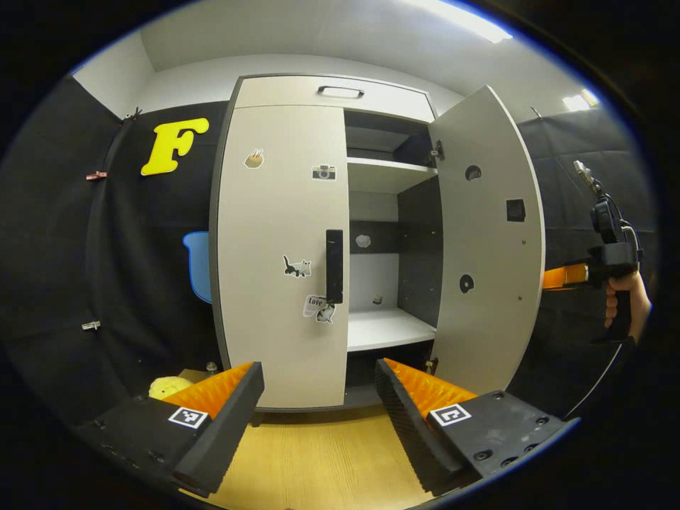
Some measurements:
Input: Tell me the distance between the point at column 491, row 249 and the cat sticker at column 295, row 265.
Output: Close to 36 cm.
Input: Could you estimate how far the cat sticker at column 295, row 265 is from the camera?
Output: I'd estimate 41 cm.
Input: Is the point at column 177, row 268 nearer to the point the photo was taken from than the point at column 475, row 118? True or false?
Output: false
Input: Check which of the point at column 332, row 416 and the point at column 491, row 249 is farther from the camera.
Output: The point at column 332, row 416, by depth.
